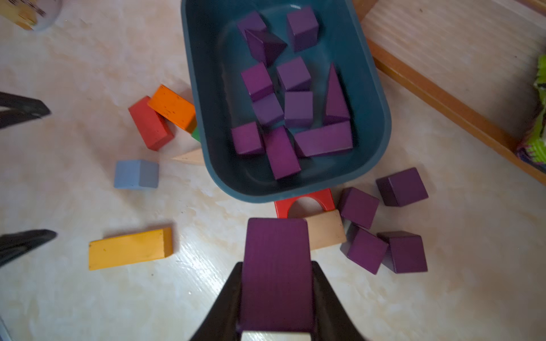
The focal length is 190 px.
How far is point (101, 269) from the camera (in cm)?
22.3
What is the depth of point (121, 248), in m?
0.210
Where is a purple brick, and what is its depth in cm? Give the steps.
Location: (298, 108)
Opposite edges: (284, 110), (313, 109)
Size in pixels = √((313 - 284)² + (110 - 109)²) = 29 px
True size ≈ 3.0 cm
Depth = focal length × true size / size in pixels = 190 × 3.0 / 29 = 19.7 cm
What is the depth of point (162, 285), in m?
0.214
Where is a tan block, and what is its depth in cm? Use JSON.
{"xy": [325, 233], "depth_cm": 18.4}
